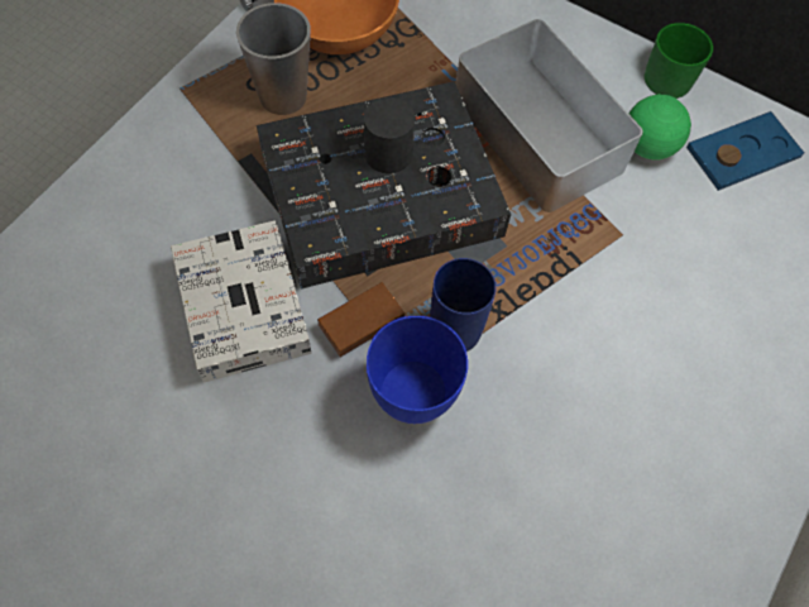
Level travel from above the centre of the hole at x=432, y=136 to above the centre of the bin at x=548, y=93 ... 12.4 cm
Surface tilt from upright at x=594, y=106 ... 0°
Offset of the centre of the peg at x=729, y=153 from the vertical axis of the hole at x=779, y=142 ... 6.3 cm
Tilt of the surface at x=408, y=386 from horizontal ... 0°
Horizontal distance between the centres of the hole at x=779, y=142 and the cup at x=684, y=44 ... 13.9 cm
